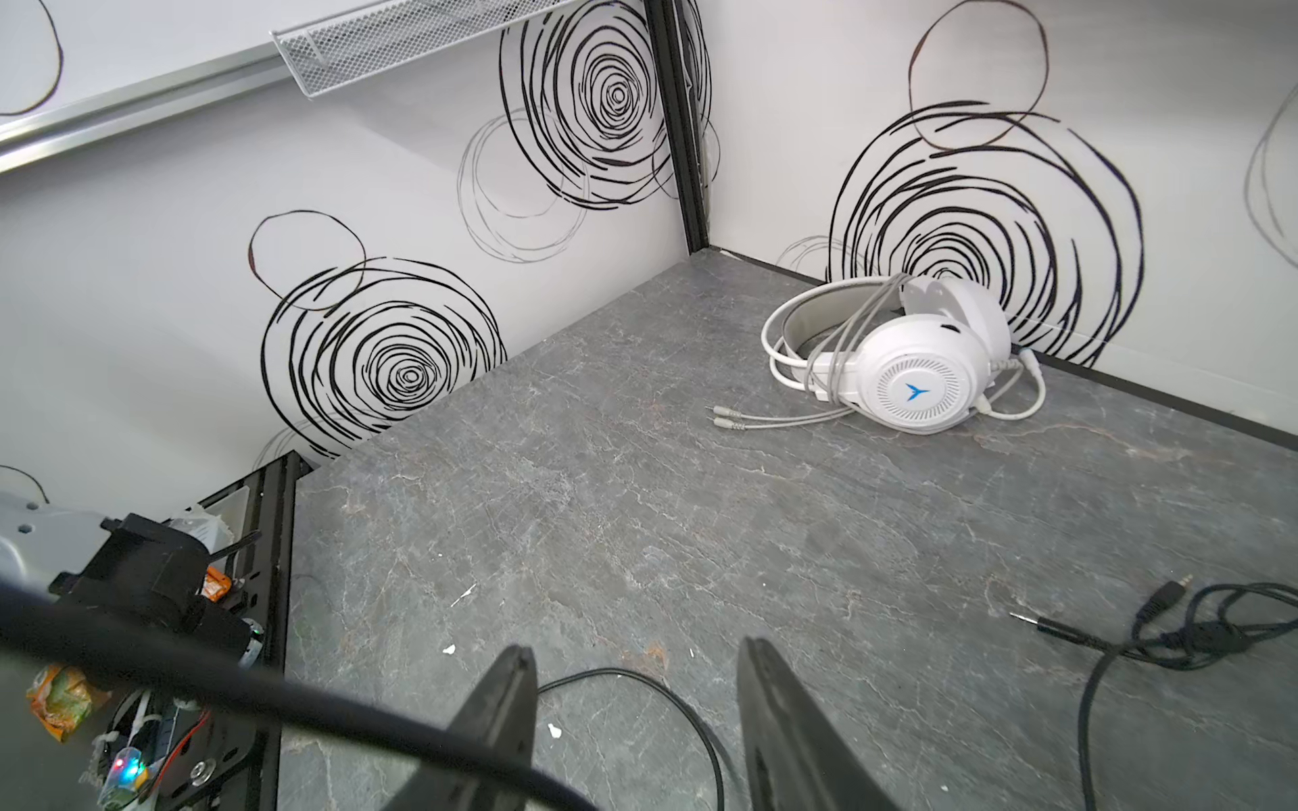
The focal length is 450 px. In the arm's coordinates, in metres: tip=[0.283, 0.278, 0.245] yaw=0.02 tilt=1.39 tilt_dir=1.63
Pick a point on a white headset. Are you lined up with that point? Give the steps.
White headset: pixel (914, 383)
Where the gripper would land if lowered straight down: below the picture
Error right in the picture ≈ 0.200 m
Error up in the picture ≈ 0.253 m
Picture right, in the arm's axes = (cos(yaw), sin(yaw)) = (cos(0.02), sin(0.02)) = (1.000, 0.020)
Picture up, in the arm's axes = (-sin(yaw), cos(yaw)) = (-0.020, 1.000)
Move = error right × picture right + error up × picture up = 0.200 × (1.000, 0.020) + 0.253 × (-0.020, 1.000) = (0.195, 0.257) m
Target = tip + move = (0.283, 0.278) + (0.195, 0.257) = (0.478, 0.535) m
Distance to move = √(0.195² + 0.257²) = 0.323 m
Lined up (within 0.02 m)? 0.323 ≥ 0.02, so no
